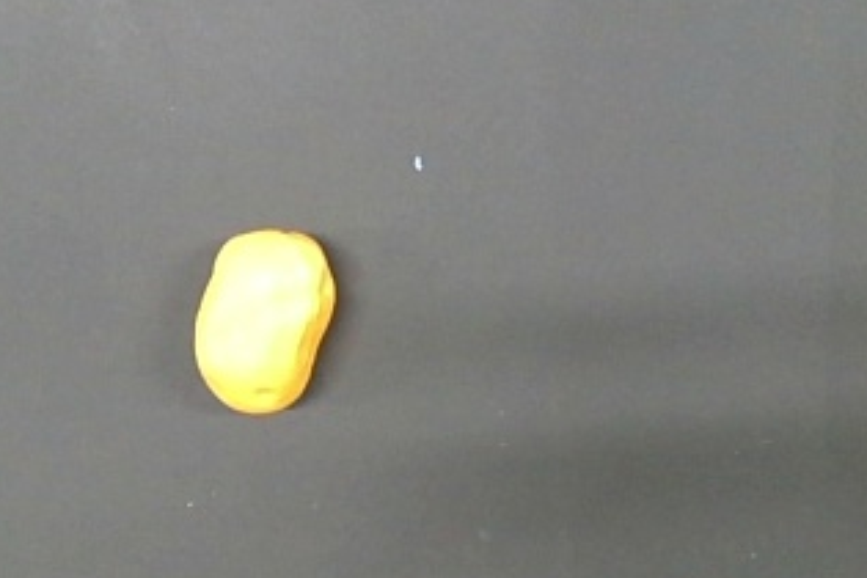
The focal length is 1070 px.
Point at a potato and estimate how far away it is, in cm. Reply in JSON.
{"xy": [265, 323], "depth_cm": 50.9}
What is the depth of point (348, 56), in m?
0.53
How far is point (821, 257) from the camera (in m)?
0.55
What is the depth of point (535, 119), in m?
0.53
